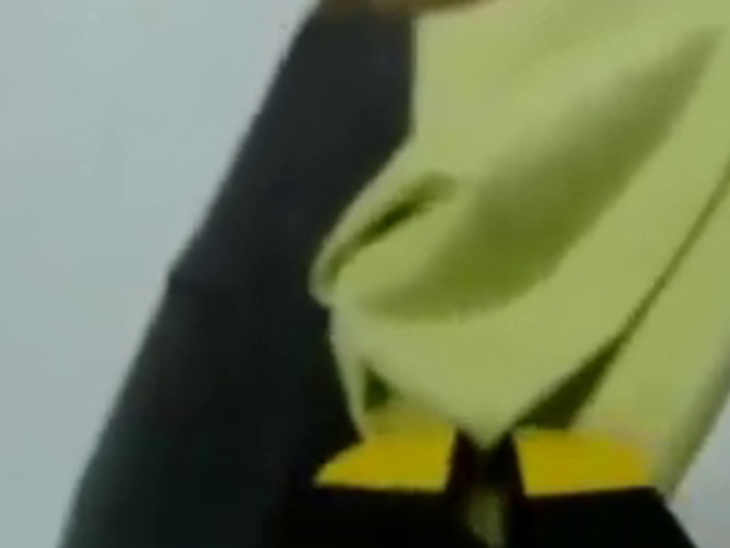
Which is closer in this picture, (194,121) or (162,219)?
(162,219)

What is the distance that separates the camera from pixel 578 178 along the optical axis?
0.143 metres

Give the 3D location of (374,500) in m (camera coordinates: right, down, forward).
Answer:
(0.000, 0.037, 0.091)

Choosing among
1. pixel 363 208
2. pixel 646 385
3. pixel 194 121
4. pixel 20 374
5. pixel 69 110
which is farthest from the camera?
pixel 69 110

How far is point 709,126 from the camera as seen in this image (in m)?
0.151

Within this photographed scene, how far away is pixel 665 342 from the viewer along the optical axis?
0.127 m

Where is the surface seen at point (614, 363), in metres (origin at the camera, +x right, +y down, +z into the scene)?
(0.058, 0.023, 0.128)

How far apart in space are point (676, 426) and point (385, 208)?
89mm

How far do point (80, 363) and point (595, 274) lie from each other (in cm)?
17.3

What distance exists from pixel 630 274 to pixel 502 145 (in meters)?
0.047

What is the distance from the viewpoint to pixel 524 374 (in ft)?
0.416

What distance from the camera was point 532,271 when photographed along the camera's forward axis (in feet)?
0.466

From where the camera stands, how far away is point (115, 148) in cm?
24.1

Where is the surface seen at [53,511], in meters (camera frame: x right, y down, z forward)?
(-0.109, 0.083, 0.166)

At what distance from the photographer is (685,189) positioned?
0.145 metres

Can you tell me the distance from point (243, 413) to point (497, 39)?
15.5cm

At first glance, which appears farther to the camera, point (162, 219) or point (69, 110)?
point (69, 110)

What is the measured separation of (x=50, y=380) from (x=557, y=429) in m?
0.174

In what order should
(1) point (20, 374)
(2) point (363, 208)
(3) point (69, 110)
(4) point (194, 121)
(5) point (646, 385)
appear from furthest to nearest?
1. (3) point (69, 110)
2. (4) point (194, 121)
3. (1) point (20, 374)
4. (2) point (363, 208)
5. (5) point (646, 385)

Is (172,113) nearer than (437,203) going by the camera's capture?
No

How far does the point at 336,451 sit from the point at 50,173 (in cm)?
20.1

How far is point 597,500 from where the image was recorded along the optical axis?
3.24 inches

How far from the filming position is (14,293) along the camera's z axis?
0.220 metres
